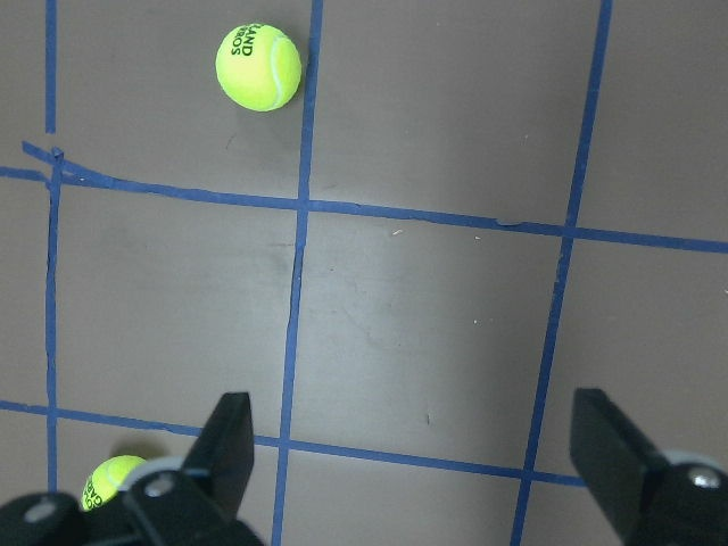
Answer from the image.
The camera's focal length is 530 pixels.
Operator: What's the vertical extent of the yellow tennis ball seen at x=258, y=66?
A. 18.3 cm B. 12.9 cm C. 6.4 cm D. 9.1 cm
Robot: C
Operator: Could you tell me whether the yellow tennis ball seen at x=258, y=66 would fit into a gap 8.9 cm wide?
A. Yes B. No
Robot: A
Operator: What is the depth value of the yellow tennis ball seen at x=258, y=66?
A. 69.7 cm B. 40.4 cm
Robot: B
